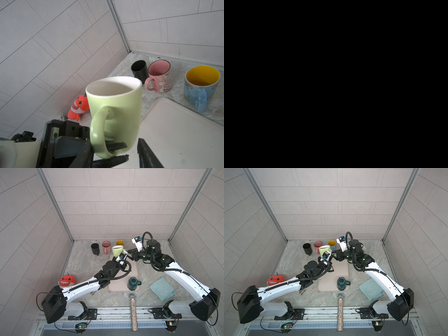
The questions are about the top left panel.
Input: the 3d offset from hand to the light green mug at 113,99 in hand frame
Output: left 0.1 centimetres, then up 3.5 centimetres, then forward 2.3 centimetres
